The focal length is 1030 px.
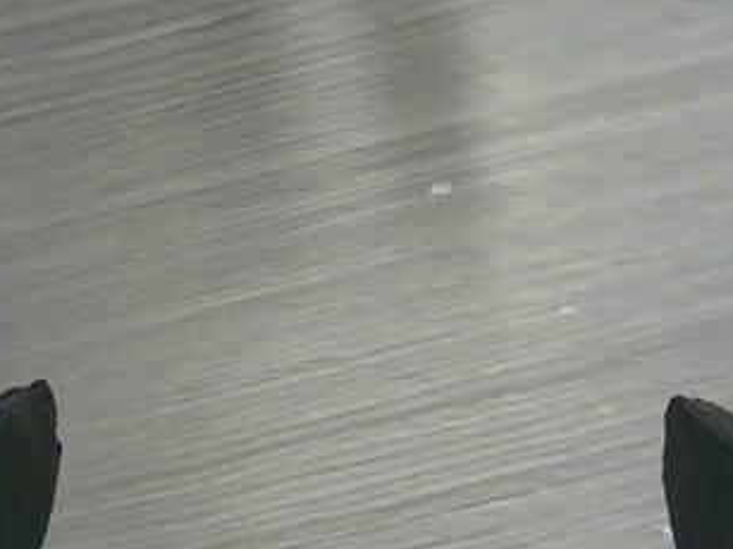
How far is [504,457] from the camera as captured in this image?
273 millimetres

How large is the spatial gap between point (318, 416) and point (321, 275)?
0.04 meters

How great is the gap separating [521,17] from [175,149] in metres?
0.09

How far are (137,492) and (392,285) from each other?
0.287 ft

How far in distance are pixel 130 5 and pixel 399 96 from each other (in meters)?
0.07

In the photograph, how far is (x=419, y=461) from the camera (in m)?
0.27

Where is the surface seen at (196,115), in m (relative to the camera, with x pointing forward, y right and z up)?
(0.243, -0.040, 0.037)

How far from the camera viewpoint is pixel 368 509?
276 millimetres

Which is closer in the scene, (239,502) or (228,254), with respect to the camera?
(228,254)

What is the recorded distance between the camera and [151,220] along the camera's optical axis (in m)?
0.25

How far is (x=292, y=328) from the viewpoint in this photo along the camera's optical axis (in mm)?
259

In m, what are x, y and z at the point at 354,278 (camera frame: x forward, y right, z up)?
(0.256, -0.003, -0.001)

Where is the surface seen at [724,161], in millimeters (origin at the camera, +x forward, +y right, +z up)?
(252, 88, 28)

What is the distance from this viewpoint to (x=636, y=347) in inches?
10.44

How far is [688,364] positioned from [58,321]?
0.528 feet

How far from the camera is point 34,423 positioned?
0.452ft

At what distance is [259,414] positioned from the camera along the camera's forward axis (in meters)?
0.27

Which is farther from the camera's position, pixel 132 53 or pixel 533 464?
pixel 533 464

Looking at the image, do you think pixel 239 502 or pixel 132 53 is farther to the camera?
pixel 239 502

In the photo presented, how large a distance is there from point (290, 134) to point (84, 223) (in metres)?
0.05

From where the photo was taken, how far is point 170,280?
0.834 ft
